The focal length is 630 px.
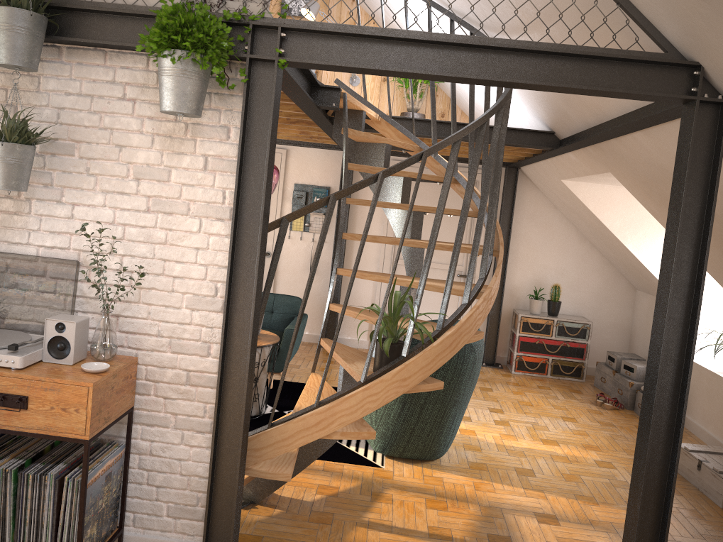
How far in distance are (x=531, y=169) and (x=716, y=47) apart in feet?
14.7

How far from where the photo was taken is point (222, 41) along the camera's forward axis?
8.41 feet

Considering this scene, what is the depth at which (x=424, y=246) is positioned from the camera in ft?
13.1

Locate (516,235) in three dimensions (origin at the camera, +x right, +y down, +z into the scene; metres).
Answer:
(1.84, -0.42, 7.46)

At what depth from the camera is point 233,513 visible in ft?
9.51

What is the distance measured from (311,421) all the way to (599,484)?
2465 millimetres

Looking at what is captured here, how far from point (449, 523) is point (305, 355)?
12.0ft

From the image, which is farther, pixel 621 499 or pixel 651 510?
pixel 621 499

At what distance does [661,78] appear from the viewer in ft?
8.66

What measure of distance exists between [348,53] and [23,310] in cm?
190

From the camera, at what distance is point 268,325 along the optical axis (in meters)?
6.22

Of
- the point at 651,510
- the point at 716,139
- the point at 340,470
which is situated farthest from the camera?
the point at 340,470

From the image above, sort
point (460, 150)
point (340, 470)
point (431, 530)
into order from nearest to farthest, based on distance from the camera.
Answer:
1. point (431, 530)
2. point (340, 470)
3. point (460, 150)

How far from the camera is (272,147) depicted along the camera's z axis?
9.12 ft

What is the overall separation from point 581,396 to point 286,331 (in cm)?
321

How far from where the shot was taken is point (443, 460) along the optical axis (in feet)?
15.0

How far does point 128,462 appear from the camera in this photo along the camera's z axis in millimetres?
2968

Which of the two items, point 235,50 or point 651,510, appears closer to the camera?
point 235,50

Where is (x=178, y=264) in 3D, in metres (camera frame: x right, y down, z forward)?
(-0.84, -0.03, 2.89)

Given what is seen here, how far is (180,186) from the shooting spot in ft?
9.36

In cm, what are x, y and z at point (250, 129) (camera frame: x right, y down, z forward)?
(-49, -63, 277)

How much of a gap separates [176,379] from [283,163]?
16.1 ft

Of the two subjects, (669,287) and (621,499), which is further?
(621,499)
